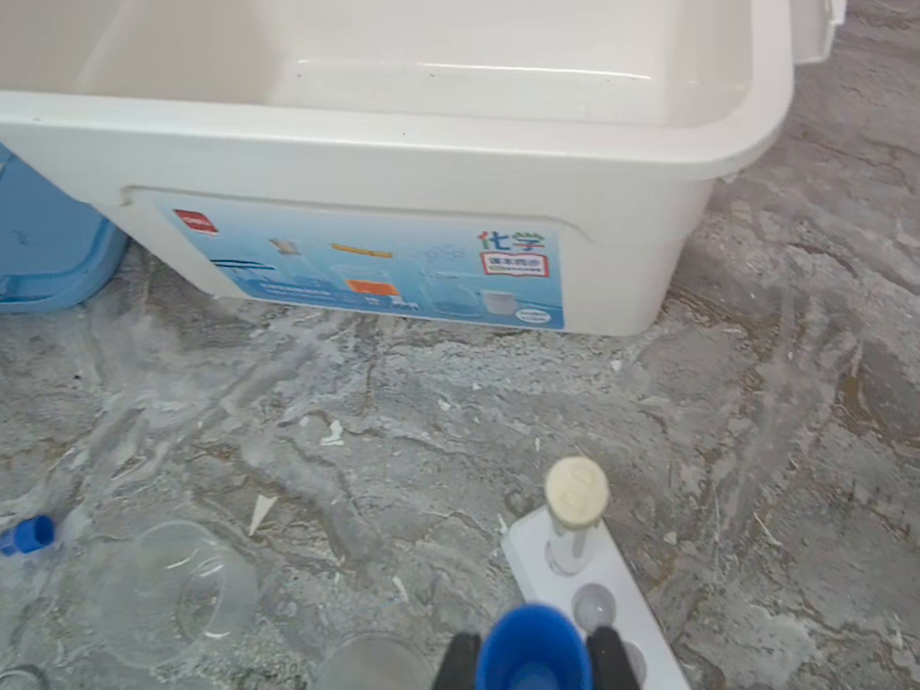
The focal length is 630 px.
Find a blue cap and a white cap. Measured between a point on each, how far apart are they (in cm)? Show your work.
Blue cap: pixel (532, 682), depth: about 8.0 cm
White cap: pixel (576, 486), depth: about 15.4 cm
Gap across the image: about 1.2 cm
Depth gap = 15.4 - 8.0 = 7.4 cm
Total distance = sqrt(gap across the image^2 + depth gap^2) = sqrt(1.2^2 + 7.4^2) = 7.5 cm
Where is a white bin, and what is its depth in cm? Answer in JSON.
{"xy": [394, 16], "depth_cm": 42.0}
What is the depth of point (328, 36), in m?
0.440
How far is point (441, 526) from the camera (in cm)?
31.2
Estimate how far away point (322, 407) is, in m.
0.345
